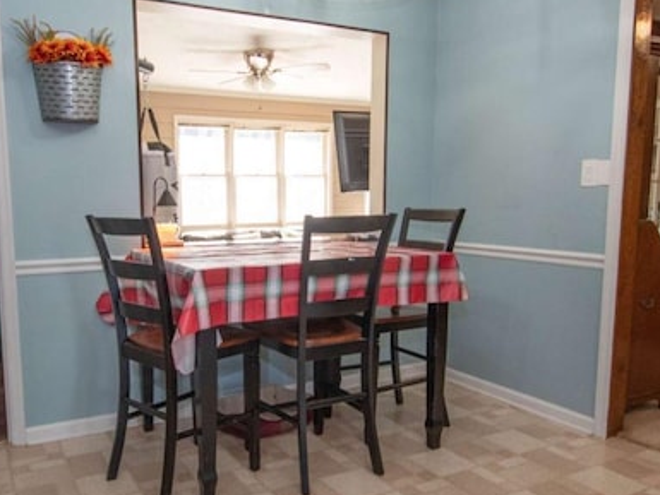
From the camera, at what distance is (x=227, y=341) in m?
2.16

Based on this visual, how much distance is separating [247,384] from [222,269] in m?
0.59

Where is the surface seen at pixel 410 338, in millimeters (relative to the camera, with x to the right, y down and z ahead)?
(475, 556, 3604)

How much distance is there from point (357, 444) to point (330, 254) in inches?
33.5

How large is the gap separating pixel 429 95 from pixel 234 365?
1.96m

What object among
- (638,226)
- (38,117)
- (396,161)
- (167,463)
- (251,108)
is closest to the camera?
(167,463)

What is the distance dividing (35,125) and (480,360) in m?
2.60

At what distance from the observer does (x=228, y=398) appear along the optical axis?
9.69ft

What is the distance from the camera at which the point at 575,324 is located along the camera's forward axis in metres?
2.87

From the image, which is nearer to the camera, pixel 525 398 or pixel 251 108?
pixel 525 398

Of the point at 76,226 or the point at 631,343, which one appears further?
the point at 631,343

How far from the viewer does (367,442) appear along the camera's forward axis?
230 cm

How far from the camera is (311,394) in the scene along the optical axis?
304 centimetres

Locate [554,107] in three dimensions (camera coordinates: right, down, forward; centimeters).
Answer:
(104, -66, 292)

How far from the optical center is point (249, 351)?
87.1 inches

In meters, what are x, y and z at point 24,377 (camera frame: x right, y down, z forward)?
(-1.36, 0.58, 2.39)

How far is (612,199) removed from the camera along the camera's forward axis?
106 inches

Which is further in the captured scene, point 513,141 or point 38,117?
point 513,141

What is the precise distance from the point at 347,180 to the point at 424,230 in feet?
1.89

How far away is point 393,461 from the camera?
7.93 ft

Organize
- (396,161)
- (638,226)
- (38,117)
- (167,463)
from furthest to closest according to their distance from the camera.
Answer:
(396,161) → (638,226) → (38,117) → (167,463)

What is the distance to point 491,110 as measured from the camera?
3.24 meters

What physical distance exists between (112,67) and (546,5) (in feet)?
6.79
